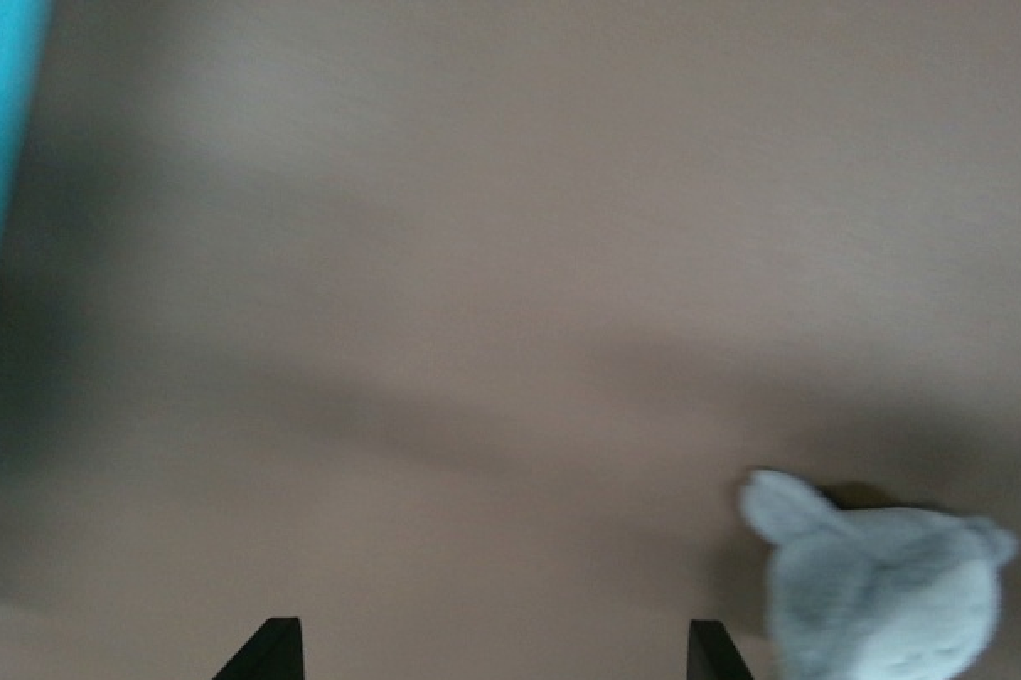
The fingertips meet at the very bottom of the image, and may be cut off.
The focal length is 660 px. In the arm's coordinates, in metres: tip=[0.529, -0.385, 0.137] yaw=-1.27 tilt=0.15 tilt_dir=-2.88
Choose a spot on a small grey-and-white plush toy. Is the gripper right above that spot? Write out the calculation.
Small grey-and-white plush toy: pixel (885, 593)
Where the gripper would land: (514, 476)
Error right in the picture ≈ 0.157 m
Error up in the picture ≈ -0.042 m
Picture right, in the arm's axes = (cos(yaw), sin(yaw)) = (cos(-1.27), sin(-1.27)) = (0.296, -0.955)
Picture up, in the arm's axes = (-sin(yaw), cos(yaw)) = (0.955, 0.296)
Move = error right × picture right + error up × picture up = 0.157 × (0.296, -0.955) + (-0.042) × (0.955, 0.296) = (0.006, -0.162) m
Target = tip + move = (0.529, -0.385) + (0.006, -0.162) = (0.535, -0.547) m
Length of the move = √(0.006² + (-0.162)²) = 0.162 m
Lined up (within 0.02 m)? 0.162 ≥ 0.02, so no
